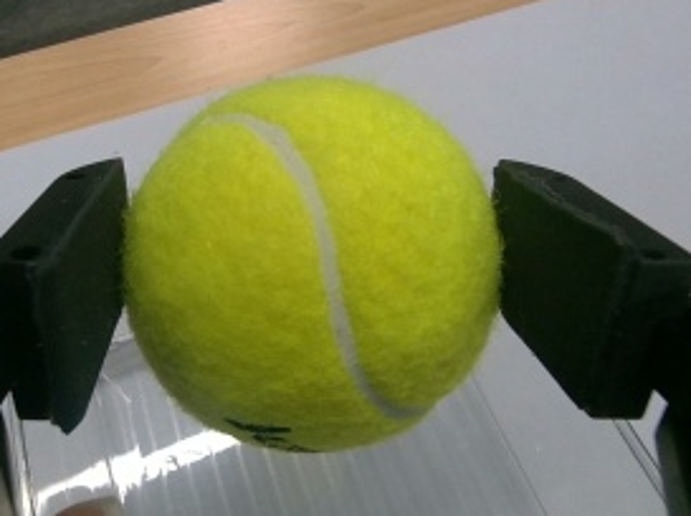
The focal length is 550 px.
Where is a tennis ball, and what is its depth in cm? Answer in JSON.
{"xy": [312, 244], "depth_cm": 6.4}
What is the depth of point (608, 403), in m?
0.077
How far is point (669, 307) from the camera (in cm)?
7.1
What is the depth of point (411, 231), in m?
0.067
